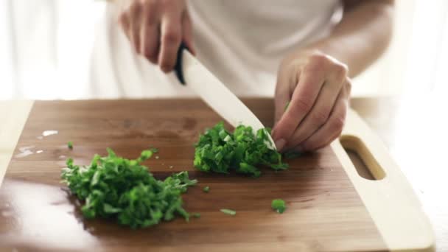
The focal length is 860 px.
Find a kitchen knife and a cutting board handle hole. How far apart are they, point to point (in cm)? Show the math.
Kitchen knife: pixel (215, 93), depth ≈ 86.7 cm
Cutting board handle hole: pixel (362, 158), depth ≈ 89.6 cm
Gap in the image plane ≈ 16.6 cm
Depth gap = 89.6 - 86.7 = 2.9 cm
Straight-line distance = sqrt(gap in the image plane^2 + depth gap^2) = sqrt(16.6^2 + 2.9^2) = 16.9 cm
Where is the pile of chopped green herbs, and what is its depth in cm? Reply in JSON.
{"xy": [126, 190], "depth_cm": 74.3}
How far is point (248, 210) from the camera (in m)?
0.764
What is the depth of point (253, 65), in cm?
105.8
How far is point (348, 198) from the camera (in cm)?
78.7
